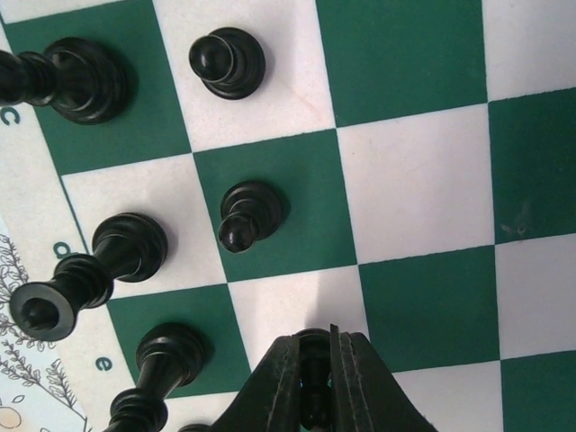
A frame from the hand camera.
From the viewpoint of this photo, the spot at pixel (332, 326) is 9.8 cm away.
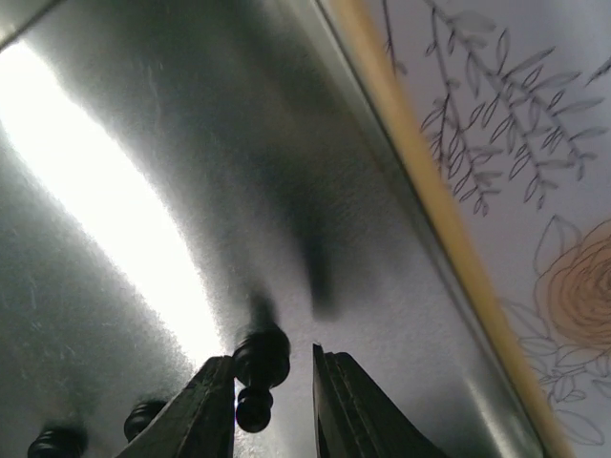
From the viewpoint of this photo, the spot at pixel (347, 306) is 10.9 cm away.
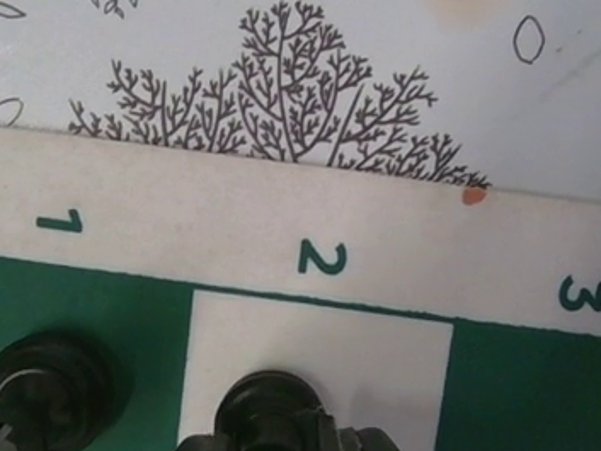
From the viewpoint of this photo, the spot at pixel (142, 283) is 10.4 cm away.
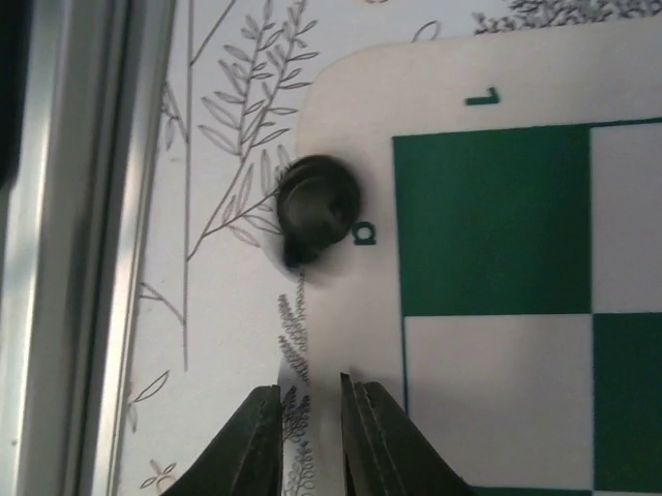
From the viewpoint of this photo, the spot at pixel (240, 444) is 6.6 cm away.
